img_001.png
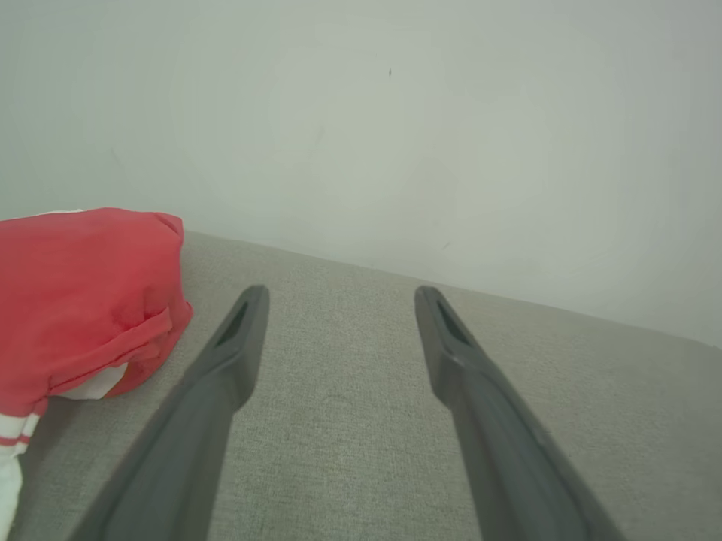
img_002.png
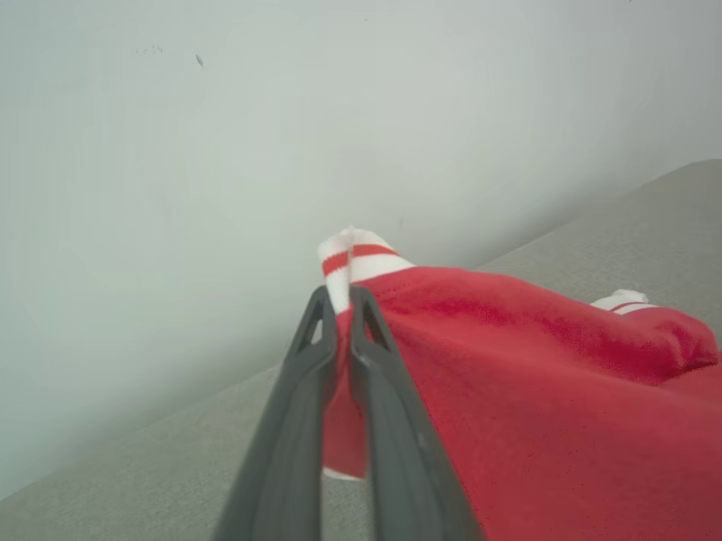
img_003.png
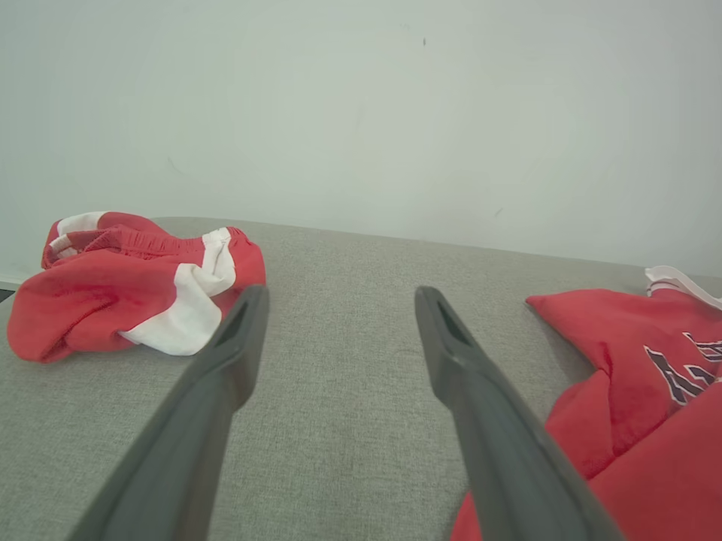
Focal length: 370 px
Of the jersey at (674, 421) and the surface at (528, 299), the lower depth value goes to the jersey at (674, 421).
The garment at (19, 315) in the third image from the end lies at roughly 17.4 centimetres from the camera.
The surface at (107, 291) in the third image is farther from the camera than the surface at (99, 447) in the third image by 4.7 centimetres.
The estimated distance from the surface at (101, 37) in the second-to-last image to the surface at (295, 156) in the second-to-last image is 19.1 centimetres.
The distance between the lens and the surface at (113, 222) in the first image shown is 23.9 centimetres.
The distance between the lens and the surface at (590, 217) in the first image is 68.1 centimetres.
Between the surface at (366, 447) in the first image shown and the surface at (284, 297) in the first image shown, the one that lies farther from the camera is the surface at (284, 297) in the first image shown.
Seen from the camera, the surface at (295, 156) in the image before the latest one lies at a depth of 38.6 centimetres.
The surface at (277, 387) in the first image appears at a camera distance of 25.6 centimetres.
